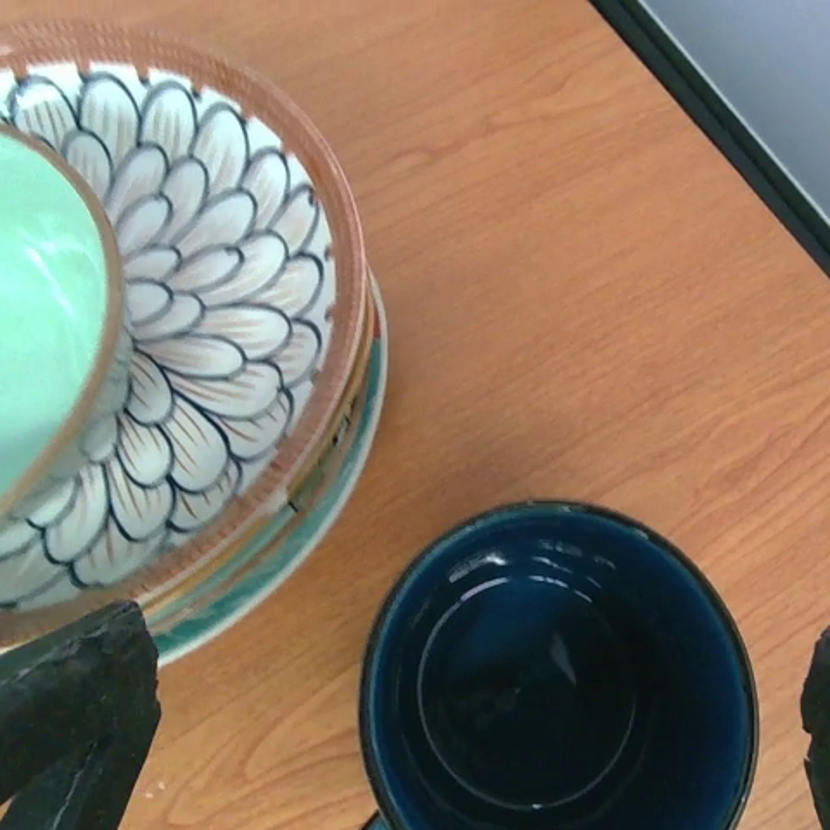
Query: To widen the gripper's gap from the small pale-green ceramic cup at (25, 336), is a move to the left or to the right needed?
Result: right
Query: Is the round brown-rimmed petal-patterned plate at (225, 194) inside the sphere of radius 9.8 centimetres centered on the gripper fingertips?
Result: No.
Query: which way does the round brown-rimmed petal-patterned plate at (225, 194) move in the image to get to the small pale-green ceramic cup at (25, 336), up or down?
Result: down
